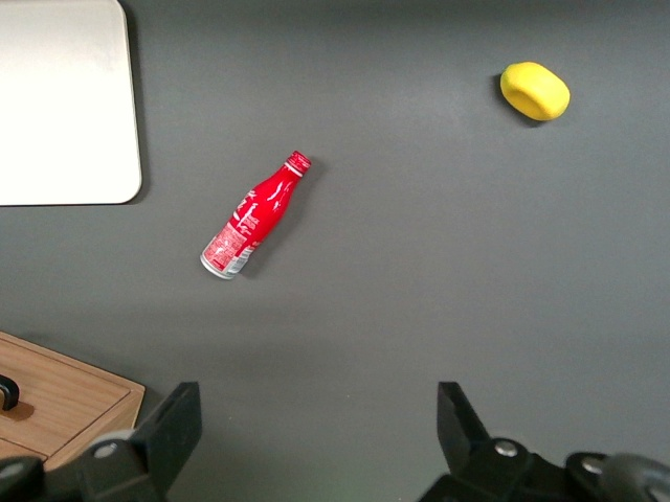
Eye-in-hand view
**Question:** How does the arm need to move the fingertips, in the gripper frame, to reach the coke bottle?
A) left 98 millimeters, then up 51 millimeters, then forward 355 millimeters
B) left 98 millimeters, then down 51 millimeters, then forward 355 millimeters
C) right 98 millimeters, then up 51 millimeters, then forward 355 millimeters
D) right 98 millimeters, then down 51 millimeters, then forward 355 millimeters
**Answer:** A

